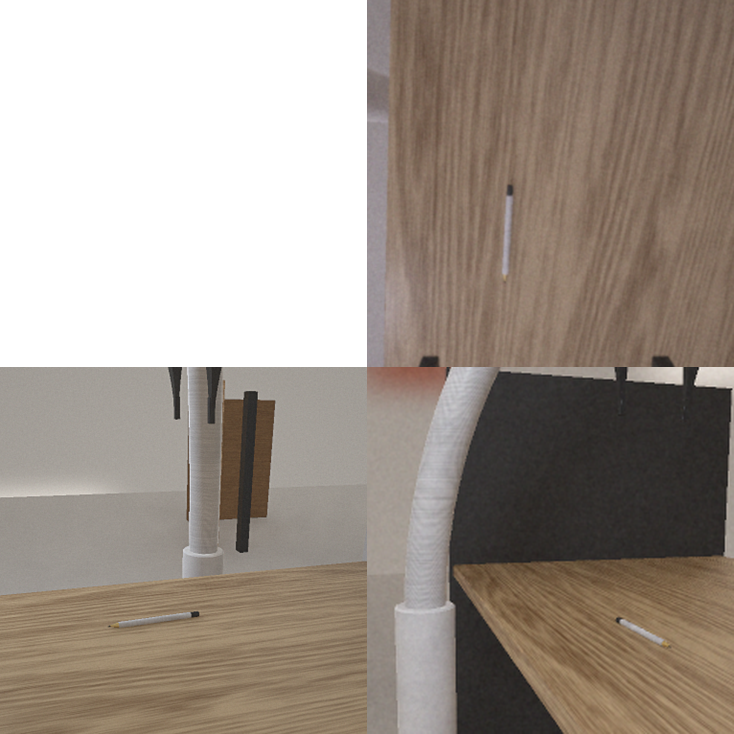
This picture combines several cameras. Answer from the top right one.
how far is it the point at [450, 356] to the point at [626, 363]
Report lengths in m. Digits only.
0.270
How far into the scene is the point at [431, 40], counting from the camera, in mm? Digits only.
389
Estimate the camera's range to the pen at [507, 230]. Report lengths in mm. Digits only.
427
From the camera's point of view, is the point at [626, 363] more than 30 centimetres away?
Yes
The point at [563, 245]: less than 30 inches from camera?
Yes
